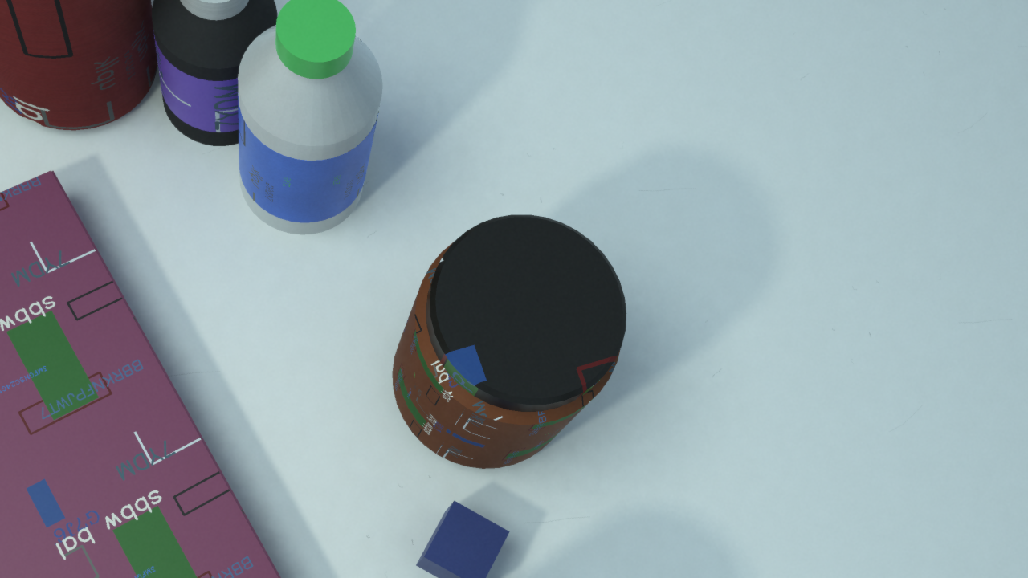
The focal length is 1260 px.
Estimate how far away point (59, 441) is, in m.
0.513
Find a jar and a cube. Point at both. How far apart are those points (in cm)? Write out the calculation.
Jar: at (507, 340), depth ≈ 48.0 cm
Cube: at (463, 545), depth ≈ 53.4 cm
Difference across the image ≈ 9.1 cm
Depth difference = 53.4 - 48.0 = 5.4 cm
Total distance = sqrt(difference across the image^2 + depth difference^2) = sqrt(9.1^2 + 5.4^2) = 10.6 cm
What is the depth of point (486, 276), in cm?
48.7
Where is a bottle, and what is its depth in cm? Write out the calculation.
Pixel: (307, 117)
Edge pixels: (238, 117), (377, 117)
Size in the image = 377 - 238 = 139 px
True size ≈ 5.7 cm
Depth = focal length * true size / size in the image = 1260 * 5.7 / 139 = 51.7 cm
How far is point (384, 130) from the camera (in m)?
0.622
